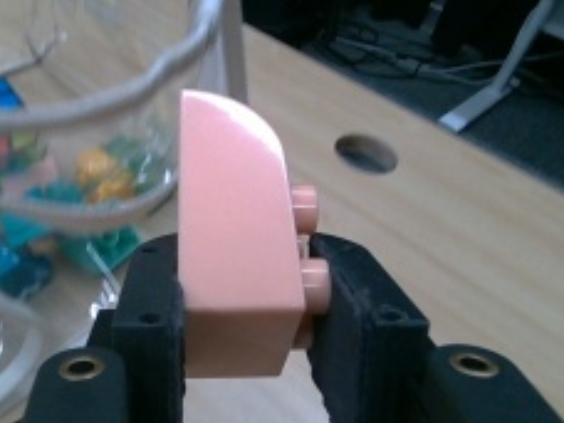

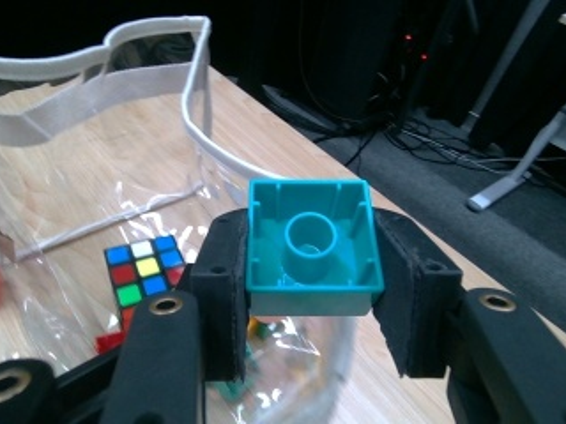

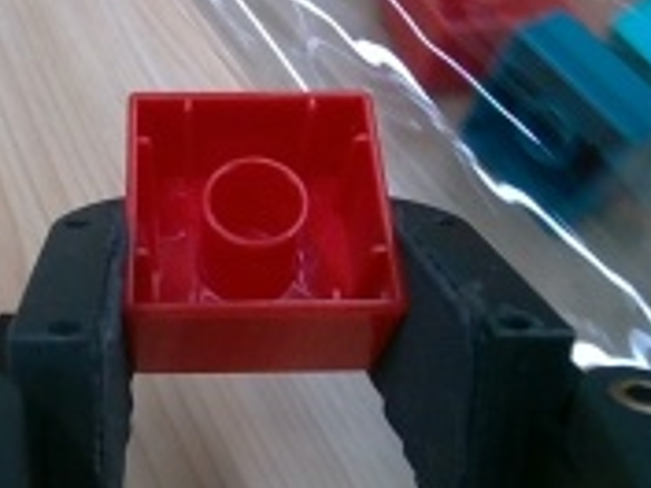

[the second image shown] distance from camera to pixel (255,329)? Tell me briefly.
The depth at pixel (255,329) is 31.9 cm.
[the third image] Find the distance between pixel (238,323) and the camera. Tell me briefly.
The camera sees pixel (238,323) at a depth of 8.0 cm.
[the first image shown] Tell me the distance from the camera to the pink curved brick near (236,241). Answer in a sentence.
Relative to the camera, the pink curved brick near (236,241) sits at a depth of 8.9 cm.
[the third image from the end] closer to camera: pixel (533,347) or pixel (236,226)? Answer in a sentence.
Looking at pixel (533,347) and pixel (236,226), what sits nearer the lens is pixel (236,226).
